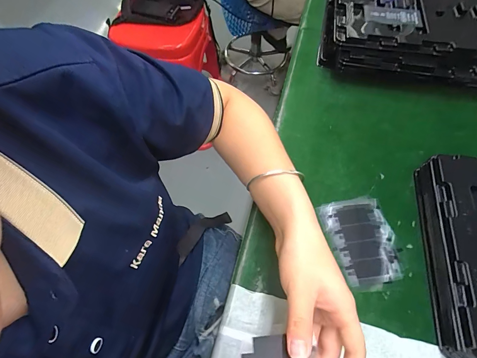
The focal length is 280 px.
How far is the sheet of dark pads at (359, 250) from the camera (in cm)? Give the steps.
Endpoints: (339, 201), (380, 289)
True span ≈ 11.7 cm
Apparent span = √((380 - 339)² + (289 - 201)²) = 97 px
Depth = focal length × true span / apparent span = 280 × 11.7 / 97 = 33.8 cm
